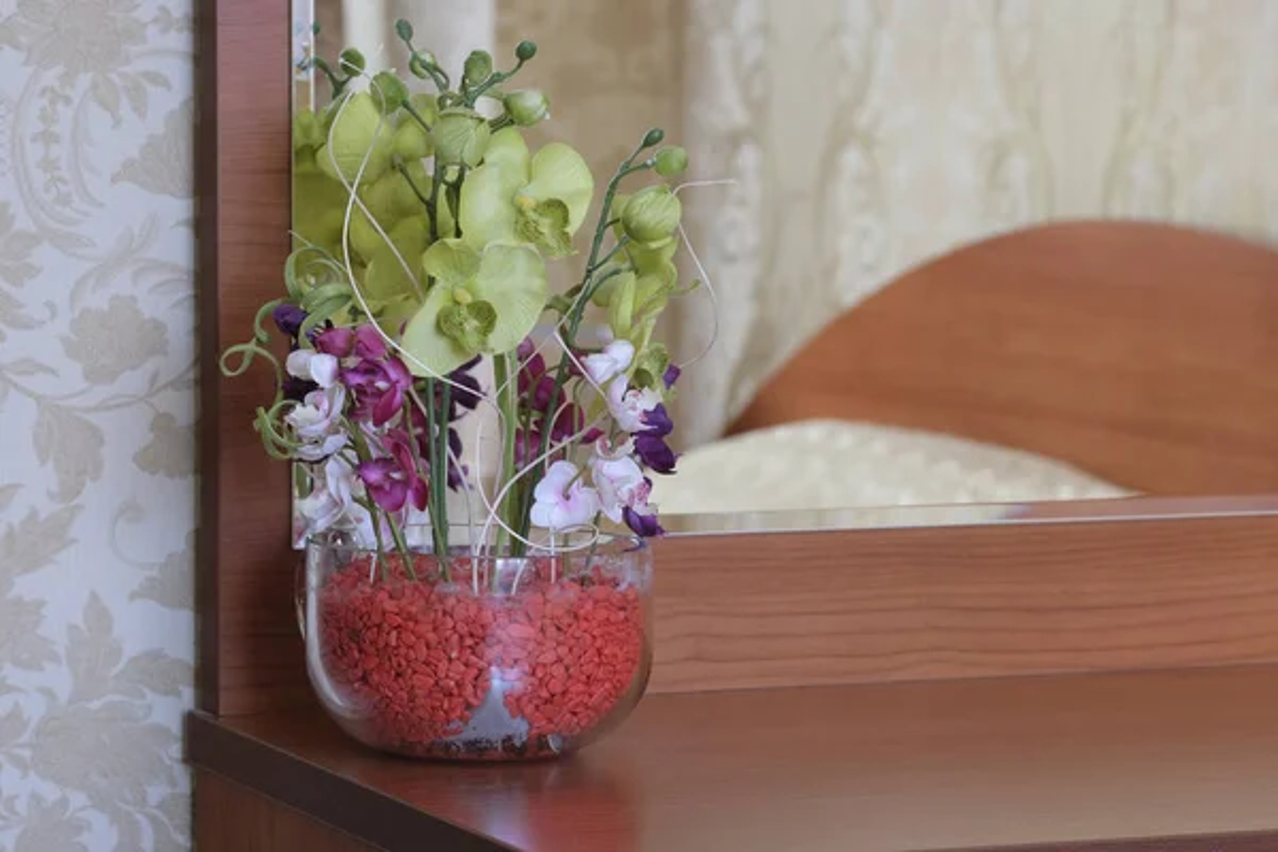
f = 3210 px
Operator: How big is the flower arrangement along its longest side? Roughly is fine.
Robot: 0.4 metres end to end.
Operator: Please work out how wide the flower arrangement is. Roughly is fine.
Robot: That'd be about 0.2 metres.
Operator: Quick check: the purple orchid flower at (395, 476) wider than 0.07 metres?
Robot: Nope.
